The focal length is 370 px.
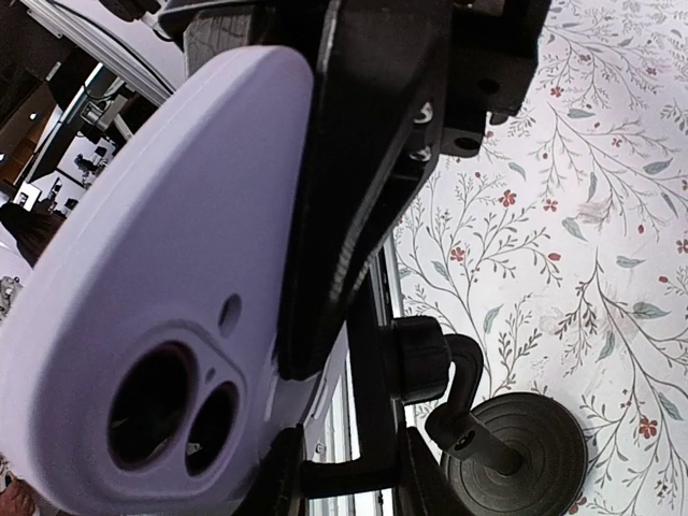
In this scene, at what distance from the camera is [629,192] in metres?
0.259

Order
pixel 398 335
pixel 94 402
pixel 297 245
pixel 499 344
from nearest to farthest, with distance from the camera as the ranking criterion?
1. pixel 94 402
2. pixel 297 245
3. pixel 398 335
4. pixel 499 344

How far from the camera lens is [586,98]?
1.070ft

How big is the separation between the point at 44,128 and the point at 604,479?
4502 millimetres

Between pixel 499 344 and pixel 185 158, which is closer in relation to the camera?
pixel 185 158

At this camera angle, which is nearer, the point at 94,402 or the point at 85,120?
the point at 94,402

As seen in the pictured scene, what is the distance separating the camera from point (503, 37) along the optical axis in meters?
0.070

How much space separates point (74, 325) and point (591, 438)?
0.969ft

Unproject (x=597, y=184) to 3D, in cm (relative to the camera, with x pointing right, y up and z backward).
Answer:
(23.5, 6.7, -28.3)

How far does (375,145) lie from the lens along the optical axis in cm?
6.3

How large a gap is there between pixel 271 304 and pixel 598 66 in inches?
18.88

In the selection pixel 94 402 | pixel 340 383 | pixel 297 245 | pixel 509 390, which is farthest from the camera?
pixel 340 383

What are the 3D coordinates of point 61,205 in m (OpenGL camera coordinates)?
(-2.901, 0.516, -2.949)

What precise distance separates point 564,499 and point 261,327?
9.92 inches

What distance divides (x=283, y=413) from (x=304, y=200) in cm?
5.1

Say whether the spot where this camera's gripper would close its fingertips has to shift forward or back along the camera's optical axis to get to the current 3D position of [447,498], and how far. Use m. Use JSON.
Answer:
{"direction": "back", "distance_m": 0.035}

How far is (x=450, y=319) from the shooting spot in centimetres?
32.1

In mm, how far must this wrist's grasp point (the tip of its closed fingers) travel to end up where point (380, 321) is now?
36

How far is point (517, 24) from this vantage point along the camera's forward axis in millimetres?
67

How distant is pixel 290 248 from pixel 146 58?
72.7 centimetres

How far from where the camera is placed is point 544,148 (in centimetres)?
33.5

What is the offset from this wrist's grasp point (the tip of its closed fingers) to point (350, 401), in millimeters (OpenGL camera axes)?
(4, -89, -245)

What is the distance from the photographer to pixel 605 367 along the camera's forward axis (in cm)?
21.9

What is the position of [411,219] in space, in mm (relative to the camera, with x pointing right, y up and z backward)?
(73, 41, -404)

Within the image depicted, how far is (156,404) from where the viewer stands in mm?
40

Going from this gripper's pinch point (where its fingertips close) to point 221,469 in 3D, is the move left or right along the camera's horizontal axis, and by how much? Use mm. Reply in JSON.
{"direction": "left", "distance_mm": 24}

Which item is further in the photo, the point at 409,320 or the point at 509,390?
the point at 509,390
